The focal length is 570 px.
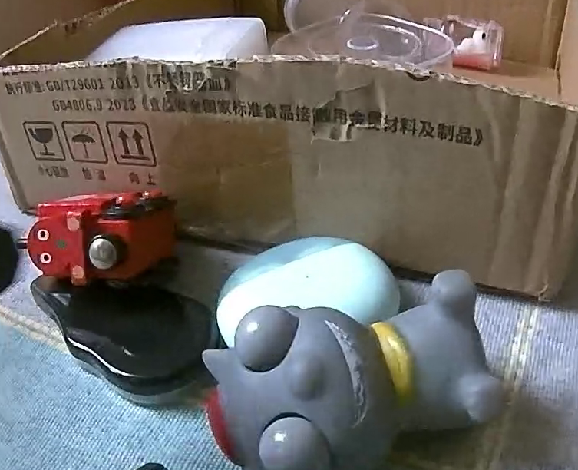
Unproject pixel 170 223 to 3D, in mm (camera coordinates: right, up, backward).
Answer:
(-45, 5, -214)

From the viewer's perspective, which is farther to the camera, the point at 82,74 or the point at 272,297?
the point at 82,74

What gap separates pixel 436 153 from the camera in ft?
0.56

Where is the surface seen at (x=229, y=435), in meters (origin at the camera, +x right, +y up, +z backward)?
(-0.015, -0.049, -0.134)

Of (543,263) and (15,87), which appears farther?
(15,87)

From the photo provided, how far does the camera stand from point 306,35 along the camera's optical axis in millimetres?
267

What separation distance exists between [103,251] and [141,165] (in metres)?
0.05

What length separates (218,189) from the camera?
0.697 feet

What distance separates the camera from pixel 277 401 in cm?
12.8

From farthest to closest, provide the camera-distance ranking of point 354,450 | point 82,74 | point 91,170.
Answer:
point 91,170, point 82,74, point 354,450

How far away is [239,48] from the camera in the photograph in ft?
0.86

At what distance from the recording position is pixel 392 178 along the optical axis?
18.3 cm

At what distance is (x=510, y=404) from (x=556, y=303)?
5.2 centimetres

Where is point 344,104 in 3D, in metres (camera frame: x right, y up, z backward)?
(0.016, 0.041, -0.174)

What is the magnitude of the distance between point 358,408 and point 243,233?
111 mm

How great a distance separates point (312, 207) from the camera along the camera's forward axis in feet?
0.66

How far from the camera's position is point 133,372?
16.8cm

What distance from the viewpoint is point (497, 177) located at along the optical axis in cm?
16.7

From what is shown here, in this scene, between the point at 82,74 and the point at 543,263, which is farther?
the point at 82,74

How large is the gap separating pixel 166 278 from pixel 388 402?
117mm

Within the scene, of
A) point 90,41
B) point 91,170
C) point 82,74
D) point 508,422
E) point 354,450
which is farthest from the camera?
point 90,41

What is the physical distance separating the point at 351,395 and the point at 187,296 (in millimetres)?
102

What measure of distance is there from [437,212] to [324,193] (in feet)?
0.13
